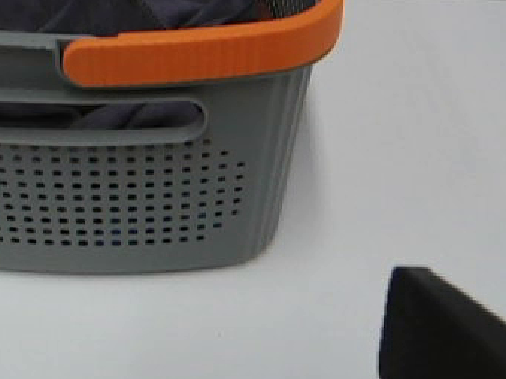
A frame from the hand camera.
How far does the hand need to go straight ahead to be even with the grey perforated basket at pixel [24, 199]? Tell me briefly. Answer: 28.1 cm forward.
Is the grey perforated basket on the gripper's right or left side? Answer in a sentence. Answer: Pretty sure it's left.
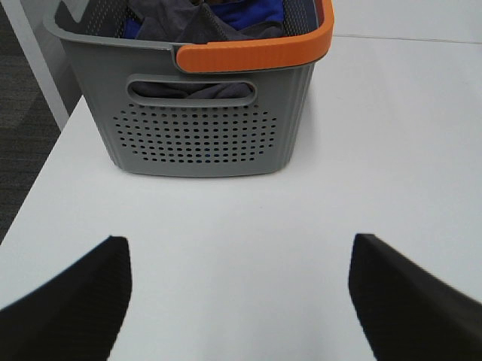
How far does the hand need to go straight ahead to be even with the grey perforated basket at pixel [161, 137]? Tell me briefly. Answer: 28.3 cm forward.
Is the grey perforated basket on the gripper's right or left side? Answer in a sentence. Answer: Pretty sure it's left.
